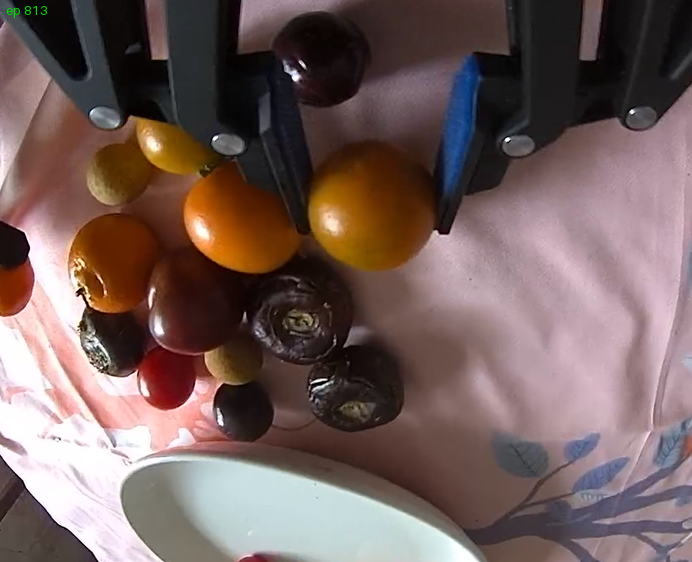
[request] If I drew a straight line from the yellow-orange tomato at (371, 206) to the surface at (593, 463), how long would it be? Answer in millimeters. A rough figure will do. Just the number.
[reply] 179
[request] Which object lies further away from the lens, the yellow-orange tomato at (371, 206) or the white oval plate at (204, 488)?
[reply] white oval plate
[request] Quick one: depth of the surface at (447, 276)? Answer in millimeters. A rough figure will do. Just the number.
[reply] 148
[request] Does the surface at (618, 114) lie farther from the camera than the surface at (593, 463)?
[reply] Nope
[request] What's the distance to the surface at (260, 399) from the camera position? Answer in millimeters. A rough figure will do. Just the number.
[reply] 173
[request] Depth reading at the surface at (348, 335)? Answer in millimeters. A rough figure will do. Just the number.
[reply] 152
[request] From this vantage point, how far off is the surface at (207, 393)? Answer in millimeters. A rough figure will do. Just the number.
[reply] 200
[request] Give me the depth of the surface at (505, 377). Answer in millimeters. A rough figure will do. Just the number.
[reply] 162
